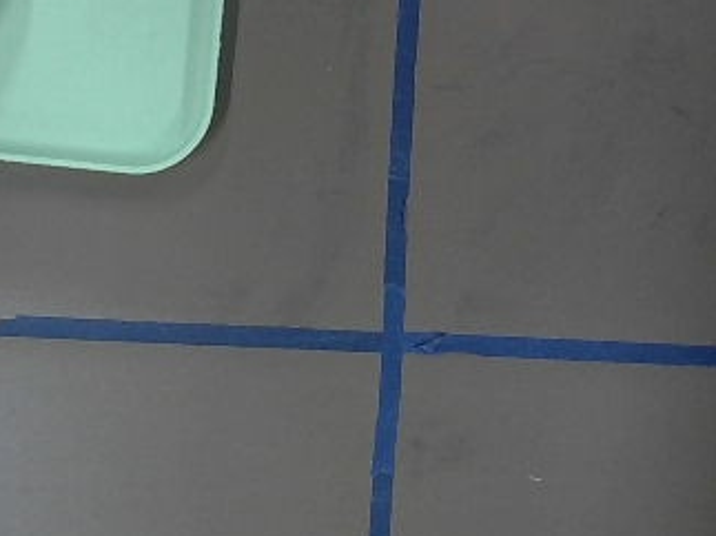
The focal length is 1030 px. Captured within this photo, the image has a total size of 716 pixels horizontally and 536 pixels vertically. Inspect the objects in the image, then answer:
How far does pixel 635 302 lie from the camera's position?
0.497 metres

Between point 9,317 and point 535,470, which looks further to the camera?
point 535,470

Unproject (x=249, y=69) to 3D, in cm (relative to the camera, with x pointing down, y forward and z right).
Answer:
(-9.1, 47.1, -5.0)

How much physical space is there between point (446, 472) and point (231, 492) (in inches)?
3.97

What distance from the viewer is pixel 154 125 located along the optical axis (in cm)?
46.2

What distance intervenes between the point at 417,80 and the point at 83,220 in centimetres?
16.7

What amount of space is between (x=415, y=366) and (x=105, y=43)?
20.5cm

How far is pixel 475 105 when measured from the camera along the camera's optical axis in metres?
0.486

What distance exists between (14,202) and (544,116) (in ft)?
0.811

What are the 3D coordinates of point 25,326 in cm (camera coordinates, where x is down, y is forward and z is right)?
(2.7, 45.7, -15.1)

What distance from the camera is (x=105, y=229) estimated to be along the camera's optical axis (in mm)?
462

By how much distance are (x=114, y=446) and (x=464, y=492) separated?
16.4 centimetres

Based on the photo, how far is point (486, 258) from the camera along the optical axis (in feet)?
1.598

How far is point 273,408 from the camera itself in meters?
0.472

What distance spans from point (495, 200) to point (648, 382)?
11.3cm

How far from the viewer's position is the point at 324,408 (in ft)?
1.561

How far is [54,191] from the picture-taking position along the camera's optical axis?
459mm

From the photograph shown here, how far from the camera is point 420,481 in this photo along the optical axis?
482mm

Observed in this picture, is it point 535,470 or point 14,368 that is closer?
point 14,368

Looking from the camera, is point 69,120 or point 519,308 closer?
point 69,120

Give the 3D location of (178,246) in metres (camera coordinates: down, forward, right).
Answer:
(-0.010, 0.467, -0.082)
